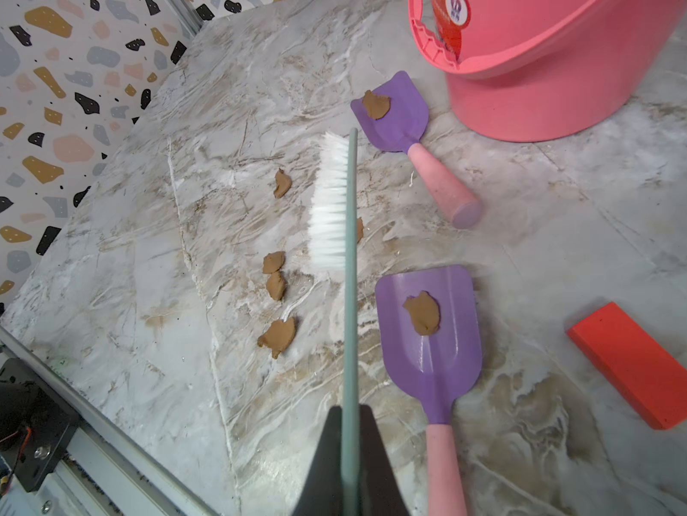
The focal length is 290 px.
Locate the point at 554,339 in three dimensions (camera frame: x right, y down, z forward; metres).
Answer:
(0.142, 0.051, 0.192)

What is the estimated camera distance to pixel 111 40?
617mm

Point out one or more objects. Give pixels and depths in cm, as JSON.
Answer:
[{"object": "brush", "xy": [329, 201], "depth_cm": 12.6}]

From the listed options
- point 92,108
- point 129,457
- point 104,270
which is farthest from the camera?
point 92,108

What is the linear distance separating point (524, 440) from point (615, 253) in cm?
13.5

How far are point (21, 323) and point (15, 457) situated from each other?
22.0 centimetres

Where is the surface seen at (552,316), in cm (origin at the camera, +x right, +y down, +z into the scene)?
(14.5, 3.8, 19.7)

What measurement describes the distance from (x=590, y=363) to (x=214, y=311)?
1.062ft

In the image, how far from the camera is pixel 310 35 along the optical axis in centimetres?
48.3

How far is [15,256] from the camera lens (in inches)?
21.74

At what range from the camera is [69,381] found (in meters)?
0.359

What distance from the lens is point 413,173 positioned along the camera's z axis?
0.290m

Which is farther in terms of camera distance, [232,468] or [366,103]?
[366,103]

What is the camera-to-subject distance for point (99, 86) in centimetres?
61.3

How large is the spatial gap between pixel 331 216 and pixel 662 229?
23.4cm

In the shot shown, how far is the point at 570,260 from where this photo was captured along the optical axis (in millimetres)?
206

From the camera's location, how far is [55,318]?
16.68 inches

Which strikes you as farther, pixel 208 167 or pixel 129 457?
pixel 208 167
